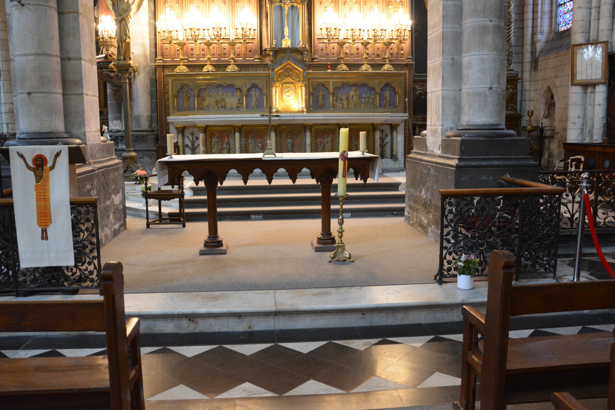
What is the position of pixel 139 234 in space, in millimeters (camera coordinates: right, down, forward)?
(-2174, 379, 6946)

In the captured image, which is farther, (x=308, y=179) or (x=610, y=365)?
(x=308, y=179)

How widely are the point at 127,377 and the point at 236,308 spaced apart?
1.89 m

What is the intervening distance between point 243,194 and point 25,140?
12.3ft

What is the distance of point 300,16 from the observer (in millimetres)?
11632

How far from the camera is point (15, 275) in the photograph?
14.2ft

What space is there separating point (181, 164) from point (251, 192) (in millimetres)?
2818

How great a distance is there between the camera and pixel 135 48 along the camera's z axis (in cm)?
1149

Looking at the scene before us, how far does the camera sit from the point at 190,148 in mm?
10398

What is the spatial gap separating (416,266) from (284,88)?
6766 millimetres

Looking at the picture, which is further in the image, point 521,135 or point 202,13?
point 521,135

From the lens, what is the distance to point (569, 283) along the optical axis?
2.22 m

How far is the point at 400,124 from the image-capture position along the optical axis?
10.8m

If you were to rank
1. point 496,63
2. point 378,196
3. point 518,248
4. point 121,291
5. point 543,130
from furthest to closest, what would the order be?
1. point 543,130
2. point 378,196
3. point 496,63
4. point 518,248
5. point 121,291

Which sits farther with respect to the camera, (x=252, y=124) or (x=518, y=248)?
(x=252, y=124)

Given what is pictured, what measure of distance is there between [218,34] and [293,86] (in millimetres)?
1933

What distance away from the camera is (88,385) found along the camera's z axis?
2265mm

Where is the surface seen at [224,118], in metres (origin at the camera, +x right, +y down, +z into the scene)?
(-1.57, -1.63, 10.16)

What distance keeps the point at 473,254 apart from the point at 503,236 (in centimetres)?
32

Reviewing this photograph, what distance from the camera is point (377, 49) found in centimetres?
1199

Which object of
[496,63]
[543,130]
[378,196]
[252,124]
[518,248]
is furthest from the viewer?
[543,130]

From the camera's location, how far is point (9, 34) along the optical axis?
5572 mm

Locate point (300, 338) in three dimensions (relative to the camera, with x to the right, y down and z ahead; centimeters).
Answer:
(-5, 99, 402)
